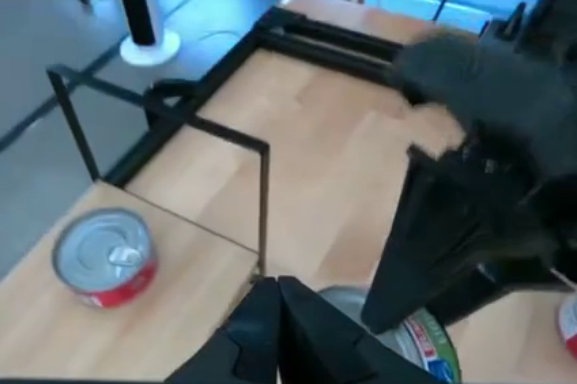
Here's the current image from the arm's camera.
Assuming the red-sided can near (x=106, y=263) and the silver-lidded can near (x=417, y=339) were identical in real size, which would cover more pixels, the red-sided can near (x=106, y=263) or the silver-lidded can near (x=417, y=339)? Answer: the silver-lidded can
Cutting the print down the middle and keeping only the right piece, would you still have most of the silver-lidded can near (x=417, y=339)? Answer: yes
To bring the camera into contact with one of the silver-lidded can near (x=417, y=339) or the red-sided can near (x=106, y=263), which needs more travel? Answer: the red-sided can
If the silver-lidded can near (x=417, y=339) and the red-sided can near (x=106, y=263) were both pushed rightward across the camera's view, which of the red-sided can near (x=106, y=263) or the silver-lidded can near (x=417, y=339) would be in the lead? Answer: the silver-lidded can
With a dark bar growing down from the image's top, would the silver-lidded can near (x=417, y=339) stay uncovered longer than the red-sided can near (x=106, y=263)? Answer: yes
